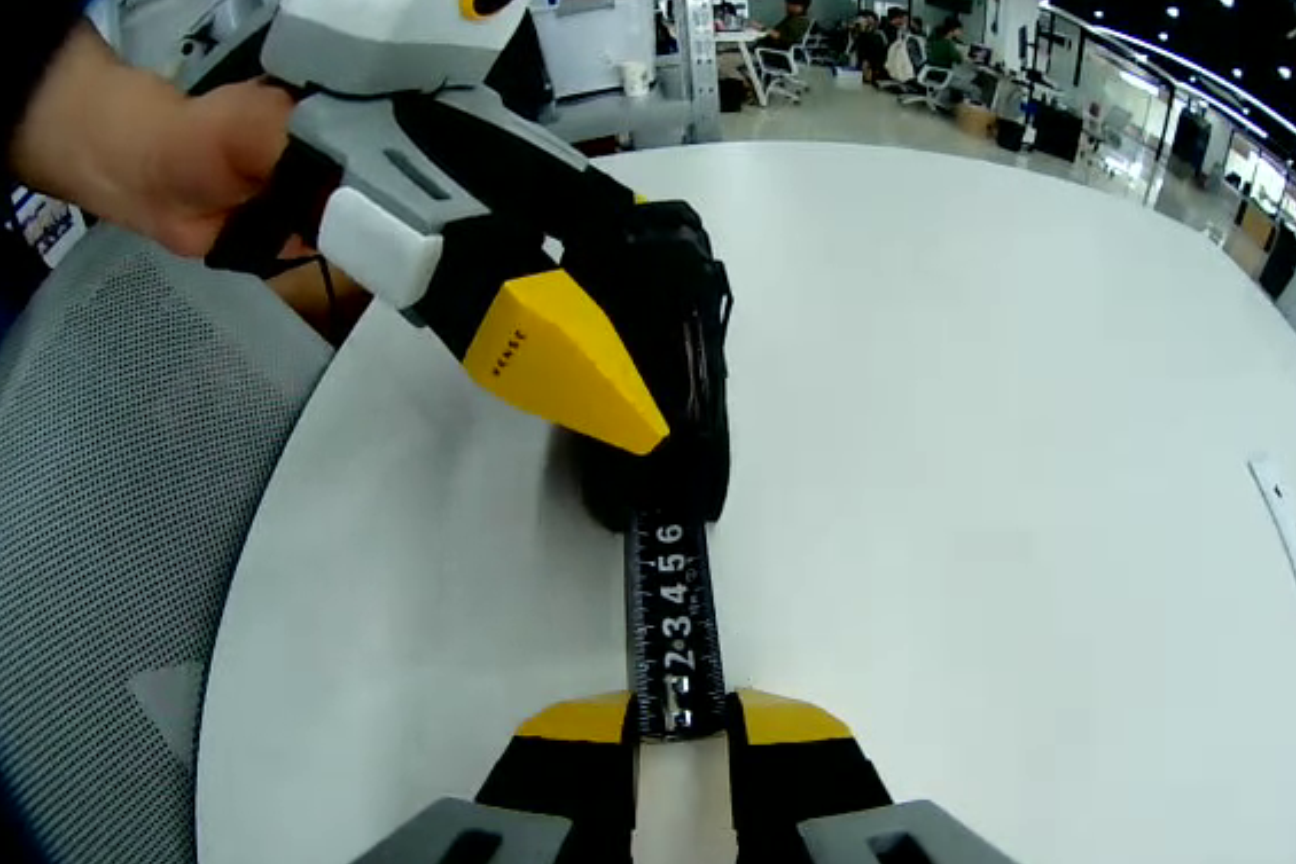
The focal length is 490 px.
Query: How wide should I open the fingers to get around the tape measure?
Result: roughly 0.9 inches
